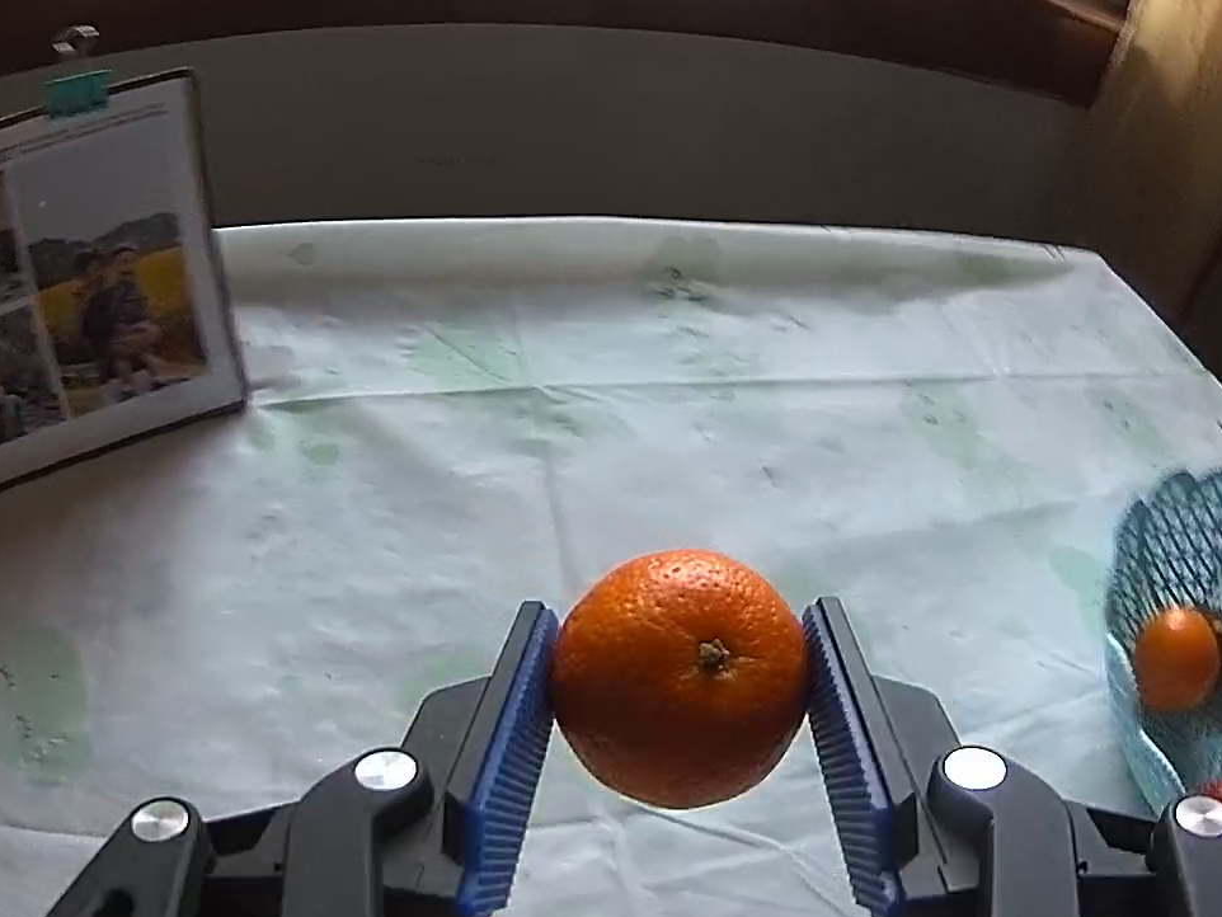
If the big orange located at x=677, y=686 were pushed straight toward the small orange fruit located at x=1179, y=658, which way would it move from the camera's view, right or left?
right
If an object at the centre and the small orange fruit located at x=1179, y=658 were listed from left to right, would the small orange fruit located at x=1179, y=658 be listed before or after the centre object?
after
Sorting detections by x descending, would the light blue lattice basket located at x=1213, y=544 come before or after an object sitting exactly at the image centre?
before
